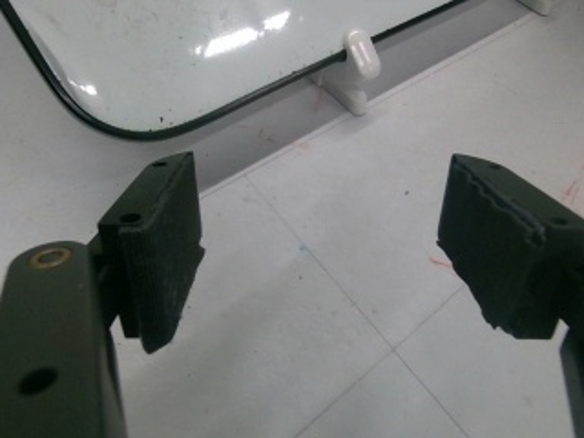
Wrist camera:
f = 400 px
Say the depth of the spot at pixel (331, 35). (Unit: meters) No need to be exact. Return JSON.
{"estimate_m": 0.17}
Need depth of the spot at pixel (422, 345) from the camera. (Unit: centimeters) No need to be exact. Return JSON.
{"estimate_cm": 14}
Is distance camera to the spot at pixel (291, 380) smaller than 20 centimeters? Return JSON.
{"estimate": true}
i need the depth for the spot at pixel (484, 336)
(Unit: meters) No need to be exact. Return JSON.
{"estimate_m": 0.14}
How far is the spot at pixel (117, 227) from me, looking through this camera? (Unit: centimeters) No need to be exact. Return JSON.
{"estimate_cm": 8}
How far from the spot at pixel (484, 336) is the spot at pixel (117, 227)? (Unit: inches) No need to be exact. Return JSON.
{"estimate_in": 5}
